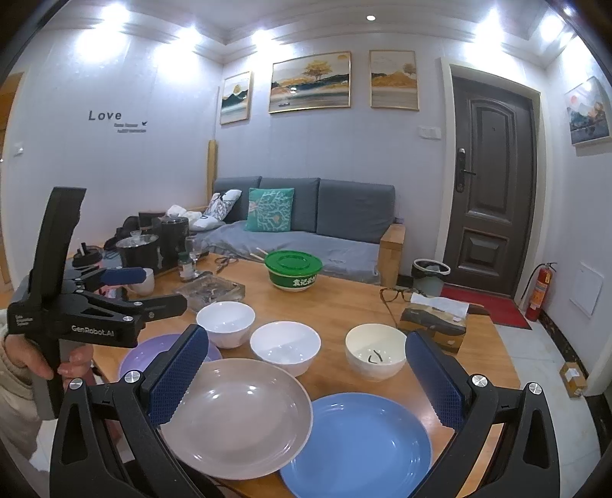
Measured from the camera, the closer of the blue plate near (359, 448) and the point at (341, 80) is the blue plate near (359, 448).
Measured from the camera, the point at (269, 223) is one hundred eighty-nine centimetres away.
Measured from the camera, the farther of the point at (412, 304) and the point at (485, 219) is the point at (485, 219).
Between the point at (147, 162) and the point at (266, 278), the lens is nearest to the point at (266, 278).
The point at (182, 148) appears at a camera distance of one hundred ninety centimetres.
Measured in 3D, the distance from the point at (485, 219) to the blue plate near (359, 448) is two hundred nine centimetres.
